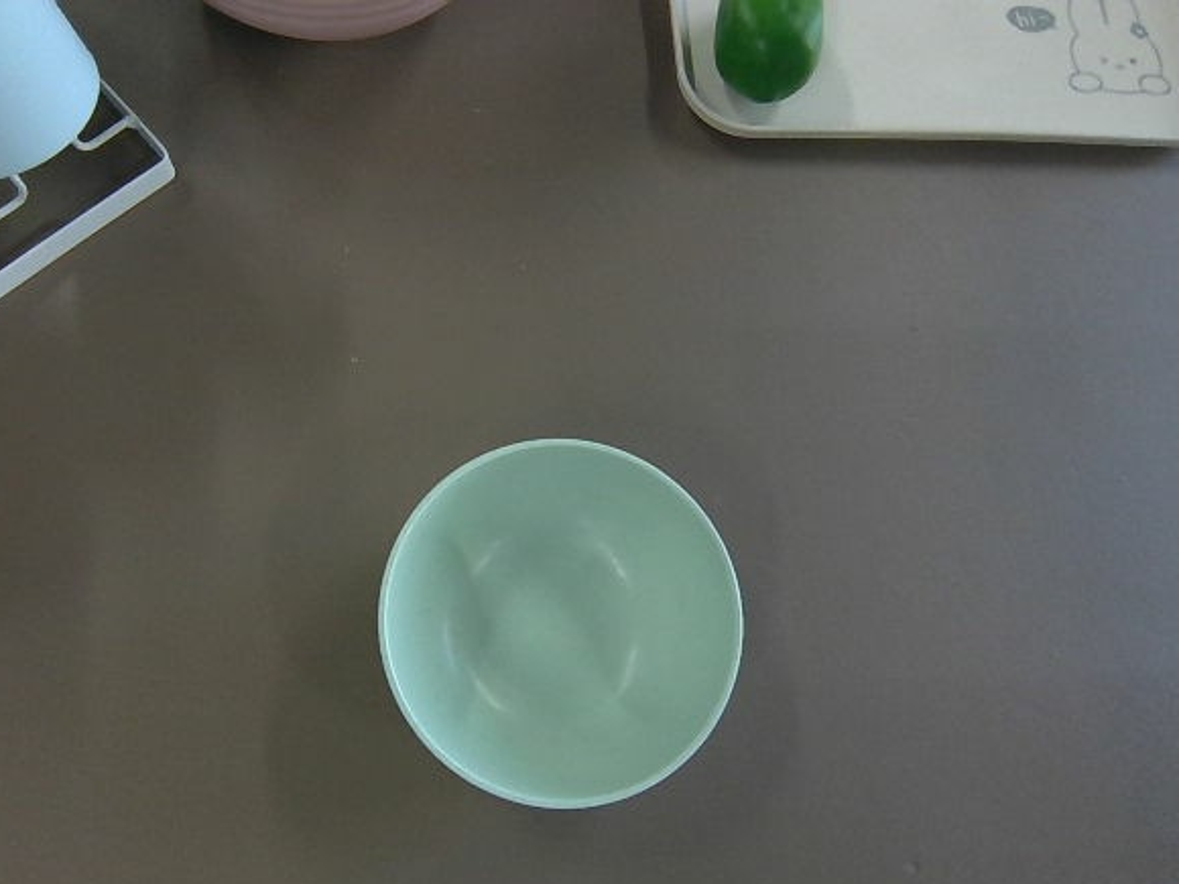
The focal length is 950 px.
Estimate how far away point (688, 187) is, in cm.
45.5
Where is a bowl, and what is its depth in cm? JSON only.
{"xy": [562, 622], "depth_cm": 39.8}
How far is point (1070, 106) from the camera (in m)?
0.491
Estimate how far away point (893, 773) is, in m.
0.404
